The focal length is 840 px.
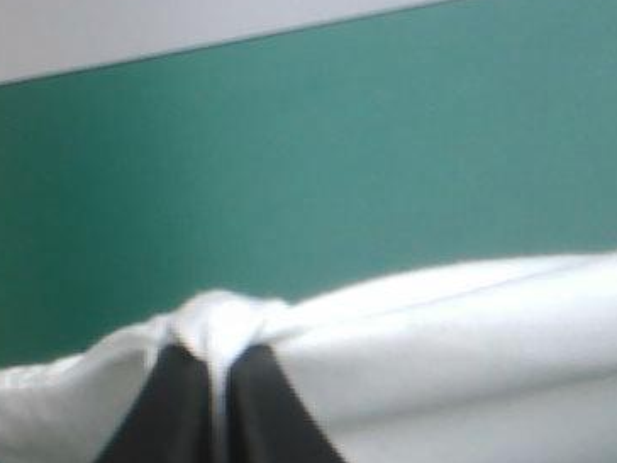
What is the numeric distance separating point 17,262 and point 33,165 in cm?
6.8

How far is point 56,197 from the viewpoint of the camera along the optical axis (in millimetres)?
528

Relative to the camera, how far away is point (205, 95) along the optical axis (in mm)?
555

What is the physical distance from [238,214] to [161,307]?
76mm

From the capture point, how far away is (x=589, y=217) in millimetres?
521

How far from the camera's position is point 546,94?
0.554 meters

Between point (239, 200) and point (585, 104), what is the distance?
0.743 ft

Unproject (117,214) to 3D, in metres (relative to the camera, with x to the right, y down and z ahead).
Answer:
(-0.121, -0.011, 0.524)

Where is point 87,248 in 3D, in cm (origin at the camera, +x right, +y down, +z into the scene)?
(-13.8, 1.1, 51.5)

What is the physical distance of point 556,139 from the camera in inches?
21.34

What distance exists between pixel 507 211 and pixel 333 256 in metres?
0.108

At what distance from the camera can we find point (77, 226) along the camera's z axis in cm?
52.0

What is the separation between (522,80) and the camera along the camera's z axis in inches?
21.96

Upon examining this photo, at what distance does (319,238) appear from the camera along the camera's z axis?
51.7cm

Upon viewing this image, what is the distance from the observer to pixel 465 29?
1.879 ft

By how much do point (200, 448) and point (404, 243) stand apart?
1.403 feet

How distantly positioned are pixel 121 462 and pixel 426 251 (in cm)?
43.7

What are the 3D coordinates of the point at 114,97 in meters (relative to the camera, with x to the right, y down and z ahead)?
(-0.132, -0.091, 0.556)
